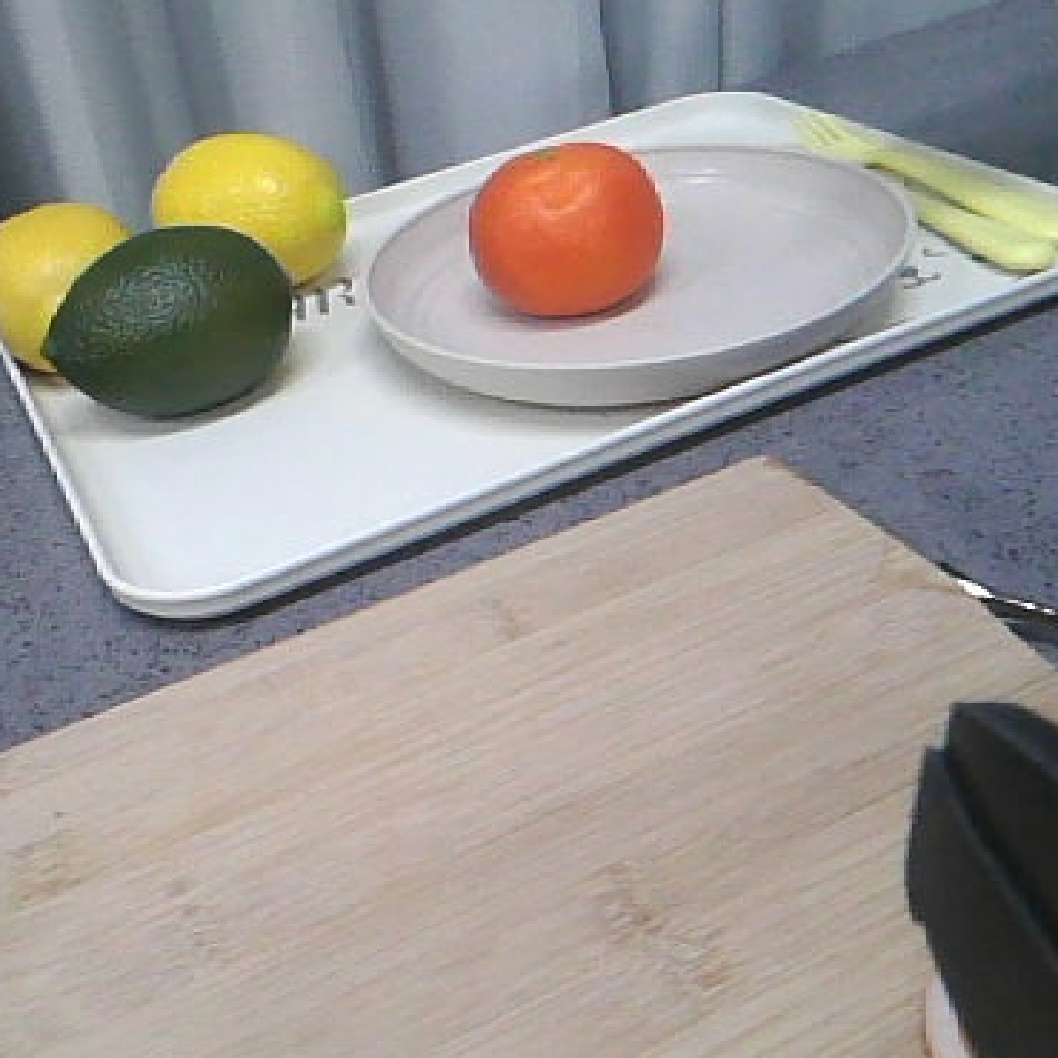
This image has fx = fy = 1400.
**Which one is more distant from the lens: the tray near x=224, y=510 or the plate near x=787, y=244?**
plate

**Which one is more distant from the lens: the wooden cutting board near x=484, y=902 or the orange near x=567, y=224?**
orange

**0.033 m wide hole, the orange near x=567, y=224 pass or not
Write 1 for yes and 0 for no.**
0

